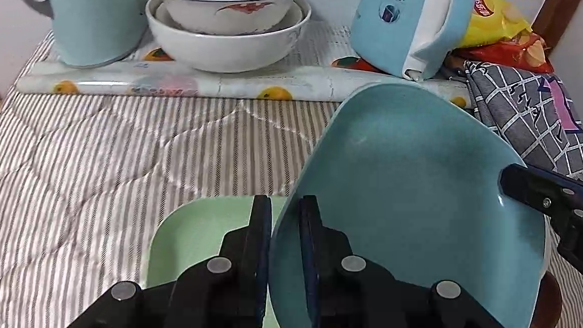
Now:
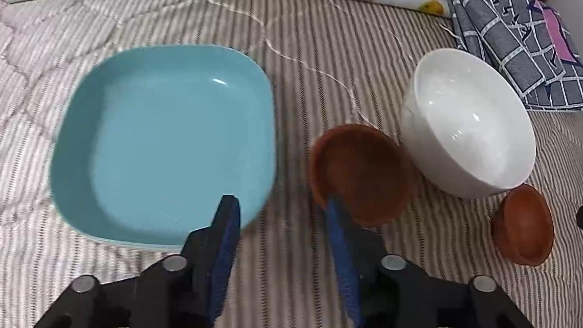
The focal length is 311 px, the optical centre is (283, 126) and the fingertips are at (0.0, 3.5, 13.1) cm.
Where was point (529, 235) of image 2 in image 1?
[541, 309]
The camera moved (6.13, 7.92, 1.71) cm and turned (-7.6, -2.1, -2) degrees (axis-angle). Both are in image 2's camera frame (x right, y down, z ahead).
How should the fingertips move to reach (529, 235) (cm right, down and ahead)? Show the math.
Match in image 1: (541, 309)
Lens distortion: too large to triangulate
Depth ≈ 19.3 cm
Right of the camera ≈ 21.3 cm
Down from the camera ≈ 9.4 cm
Offset = (right, down, depth) - fingertips = (21.3, 9.4, 19.3) - (0.0, 3.5, 13.1) = (21.3, 5.9, 6.2) cm
Would the fingertips close on that exact spot? no
